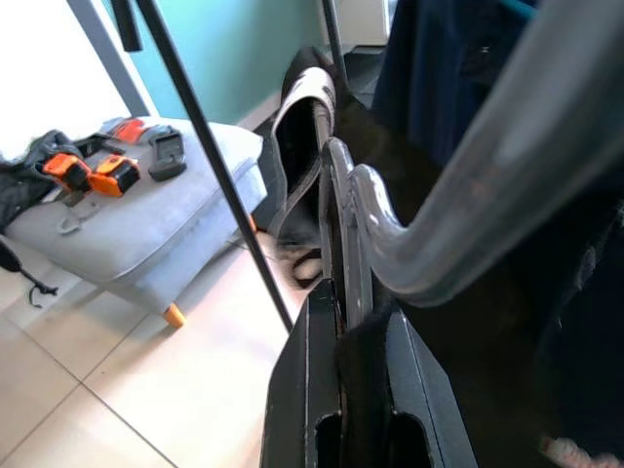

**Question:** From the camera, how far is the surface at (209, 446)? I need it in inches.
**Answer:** 31.5 in

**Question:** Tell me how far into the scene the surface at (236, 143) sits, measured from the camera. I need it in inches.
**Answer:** 38.7 in

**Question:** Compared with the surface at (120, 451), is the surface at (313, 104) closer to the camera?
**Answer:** Yes

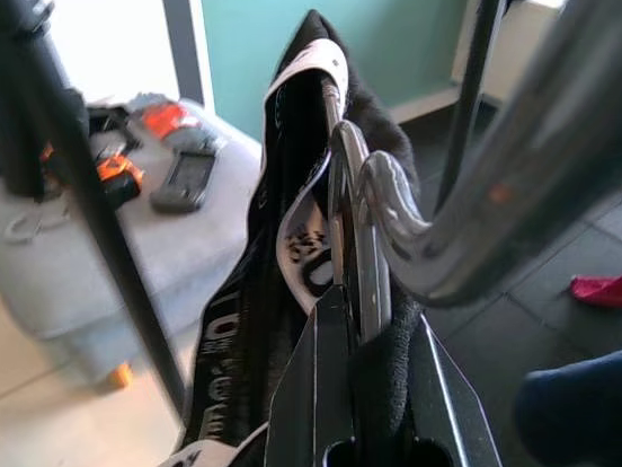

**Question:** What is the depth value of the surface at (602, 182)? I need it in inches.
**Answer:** 2.1 in

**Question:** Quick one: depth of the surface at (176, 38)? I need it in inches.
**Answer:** 41.7 in

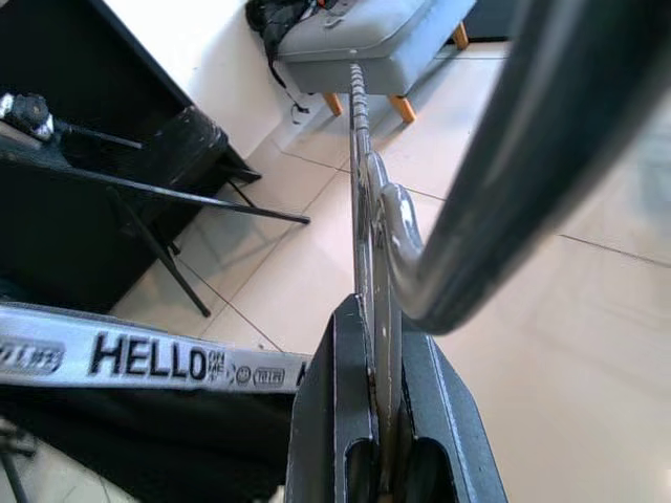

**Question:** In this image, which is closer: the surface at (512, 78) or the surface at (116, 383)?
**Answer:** The surface at (512, 78)

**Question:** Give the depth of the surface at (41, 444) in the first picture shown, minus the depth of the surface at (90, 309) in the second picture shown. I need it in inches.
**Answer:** 8.5 in

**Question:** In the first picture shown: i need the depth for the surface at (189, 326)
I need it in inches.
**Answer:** 40.3 in

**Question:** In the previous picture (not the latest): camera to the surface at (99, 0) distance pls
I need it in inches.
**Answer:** 36.0 in

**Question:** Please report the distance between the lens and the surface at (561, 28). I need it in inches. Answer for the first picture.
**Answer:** 2.1 in

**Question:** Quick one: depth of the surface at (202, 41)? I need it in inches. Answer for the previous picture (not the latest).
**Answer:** 43.3 in

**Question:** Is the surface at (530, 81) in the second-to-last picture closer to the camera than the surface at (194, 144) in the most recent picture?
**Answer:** Yes

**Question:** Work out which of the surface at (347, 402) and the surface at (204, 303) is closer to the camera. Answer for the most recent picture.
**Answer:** The surface at (347, 402)

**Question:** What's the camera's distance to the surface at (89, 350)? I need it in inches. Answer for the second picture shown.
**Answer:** 27.9 in

